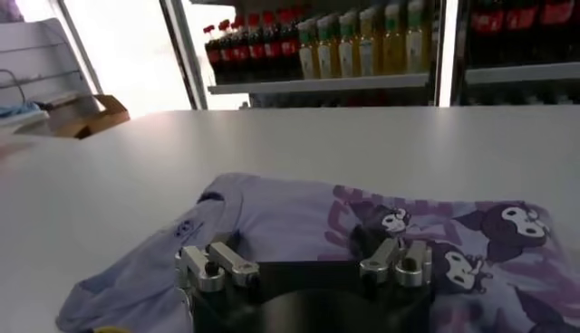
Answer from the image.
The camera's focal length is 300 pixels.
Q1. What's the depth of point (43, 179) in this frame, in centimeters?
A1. Depth: 49.4 cm.

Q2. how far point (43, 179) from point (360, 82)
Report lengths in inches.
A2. 34.7 in or so.

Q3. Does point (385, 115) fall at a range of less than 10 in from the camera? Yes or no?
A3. no

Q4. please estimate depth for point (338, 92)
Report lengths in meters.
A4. Approximately 1.286 m.

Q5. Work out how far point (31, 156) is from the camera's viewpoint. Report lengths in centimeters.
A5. It's 61.5 cm away.

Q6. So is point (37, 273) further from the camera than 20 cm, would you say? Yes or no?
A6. yes

